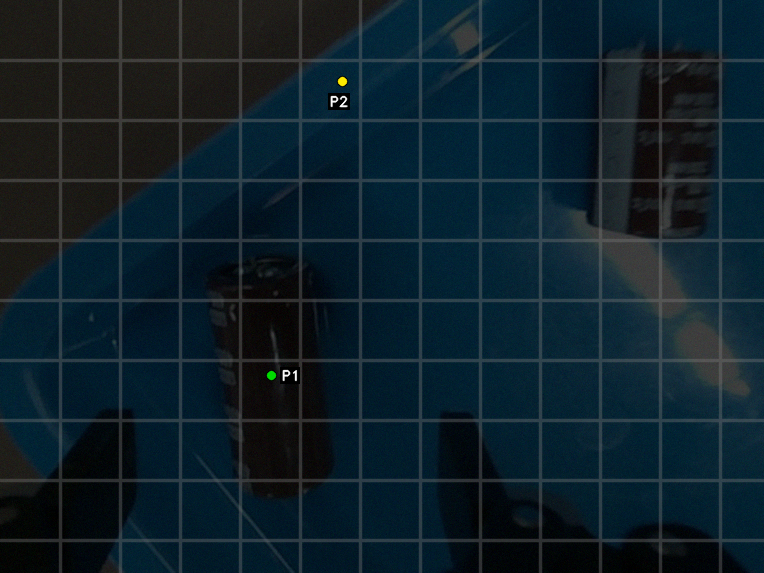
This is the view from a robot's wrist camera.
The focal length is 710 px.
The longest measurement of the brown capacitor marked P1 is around 6.5 cm.
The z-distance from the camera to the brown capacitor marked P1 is 18.3 cm.
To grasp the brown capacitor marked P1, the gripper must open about 2.7 cm.
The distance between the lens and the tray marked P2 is 16.7 cm.
